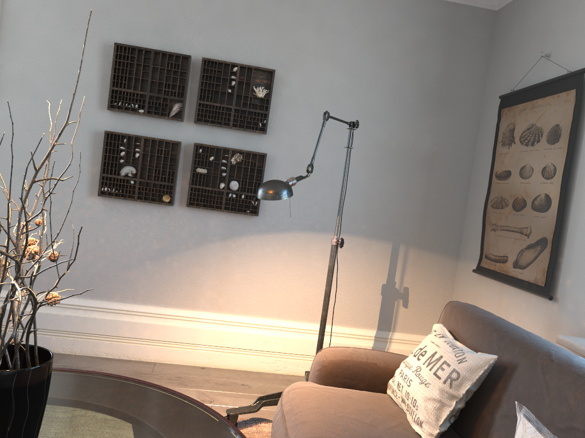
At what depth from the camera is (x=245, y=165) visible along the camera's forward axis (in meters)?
3.31

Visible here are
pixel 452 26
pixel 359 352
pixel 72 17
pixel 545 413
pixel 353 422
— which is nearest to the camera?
pixel 545 413

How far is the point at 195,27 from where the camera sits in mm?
3241

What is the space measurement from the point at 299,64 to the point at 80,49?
1.38m

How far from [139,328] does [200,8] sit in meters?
2.09

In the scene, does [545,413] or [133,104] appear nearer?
[545,413]

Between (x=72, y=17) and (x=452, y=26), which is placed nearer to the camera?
(x=72, y=17)

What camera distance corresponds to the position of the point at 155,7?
3.20 meters

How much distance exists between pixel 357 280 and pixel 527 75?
5.43 ft

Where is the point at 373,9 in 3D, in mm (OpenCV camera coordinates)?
(538, -1372, 3372)

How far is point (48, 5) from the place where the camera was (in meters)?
3.13

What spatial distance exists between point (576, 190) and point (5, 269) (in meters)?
2.41

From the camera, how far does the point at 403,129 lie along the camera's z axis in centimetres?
345

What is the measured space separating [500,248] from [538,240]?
14.5 inches

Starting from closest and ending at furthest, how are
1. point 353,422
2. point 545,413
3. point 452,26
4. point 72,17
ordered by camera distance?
point 545,413, point 353,422, point 72,17, point 452,26

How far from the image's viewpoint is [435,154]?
348 centimetres

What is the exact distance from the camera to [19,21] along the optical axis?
3112 millimetres

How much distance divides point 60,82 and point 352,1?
6.37ft

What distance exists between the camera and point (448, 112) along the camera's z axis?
137 inches

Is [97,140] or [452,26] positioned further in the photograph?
[452,26]

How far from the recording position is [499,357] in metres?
1.81

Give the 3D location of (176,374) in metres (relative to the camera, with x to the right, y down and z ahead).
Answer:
(-0.72, 0.99, 3.14)

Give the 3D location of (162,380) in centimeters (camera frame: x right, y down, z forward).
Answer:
(-78, 98, 303)
